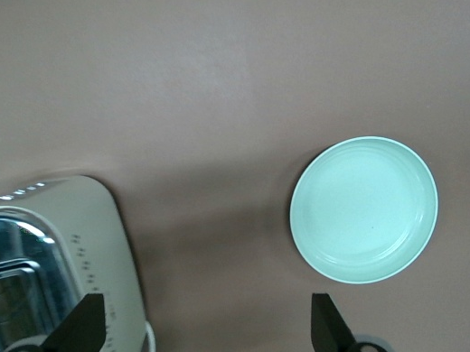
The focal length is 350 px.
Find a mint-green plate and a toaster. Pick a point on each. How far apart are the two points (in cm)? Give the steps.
Mint-green plate: at (364, 216), depth ≈ 47.3 cm
Toaster: at (24, 252), depth ≈ 27.3 cm
Difference across the image ≈ 34.3 cm
Depth difference = 47.3 - 27.3 = 20.0 cm
Straight-line distance = √(difference across the image² + depth difference²) = √(34.3² + 20.0²) = 39.7 cm
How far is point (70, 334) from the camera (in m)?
0.12
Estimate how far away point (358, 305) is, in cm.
49.9
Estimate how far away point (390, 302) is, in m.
0.50
